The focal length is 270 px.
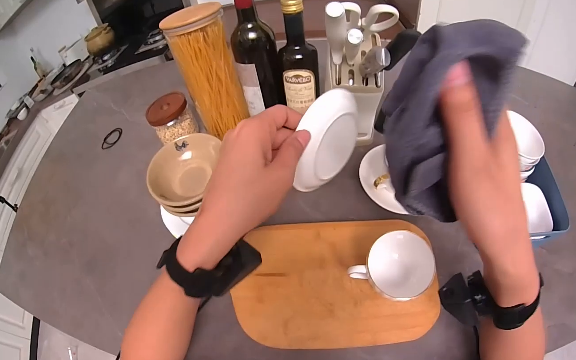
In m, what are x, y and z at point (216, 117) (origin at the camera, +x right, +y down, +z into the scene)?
(-0.135, -0.119, 0.495)

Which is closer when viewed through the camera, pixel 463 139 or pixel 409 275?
pixel 463 139

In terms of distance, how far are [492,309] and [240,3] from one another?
1.583ft

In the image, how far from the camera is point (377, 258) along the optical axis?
311 millimetres

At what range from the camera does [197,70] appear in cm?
41.0

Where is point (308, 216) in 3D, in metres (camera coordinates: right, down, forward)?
(0.033, 0.059, 0.436)

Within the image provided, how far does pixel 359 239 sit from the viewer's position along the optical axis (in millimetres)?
387

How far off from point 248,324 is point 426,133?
1.042 feet

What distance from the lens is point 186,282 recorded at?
0.742 ft

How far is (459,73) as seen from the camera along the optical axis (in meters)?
0.119

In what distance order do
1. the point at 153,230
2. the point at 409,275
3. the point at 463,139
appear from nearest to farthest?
1. the point at 463,139
2. the point at 409,275
3. the point at 153,230

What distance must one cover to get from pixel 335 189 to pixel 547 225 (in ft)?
1.303

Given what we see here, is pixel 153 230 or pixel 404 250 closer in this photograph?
pixel 404 250

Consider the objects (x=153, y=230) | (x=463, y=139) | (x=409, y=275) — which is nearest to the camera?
(x=463, y=139)

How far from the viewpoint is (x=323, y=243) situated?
385 mm

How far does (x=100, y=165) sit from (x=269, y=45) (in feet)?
1.676

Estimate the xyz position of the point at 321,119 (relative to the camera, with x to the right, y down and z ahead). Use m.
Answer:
(0.034, -0.064, 0.281)

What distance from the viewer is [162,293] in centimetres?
22.7

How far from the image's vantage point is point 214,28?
367mm

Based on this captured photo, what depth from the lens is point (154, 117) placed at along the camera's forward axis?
485 mm

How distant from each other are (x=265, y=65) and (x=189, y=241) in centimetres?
32.5

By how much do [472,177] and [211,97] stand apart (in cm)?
43.3
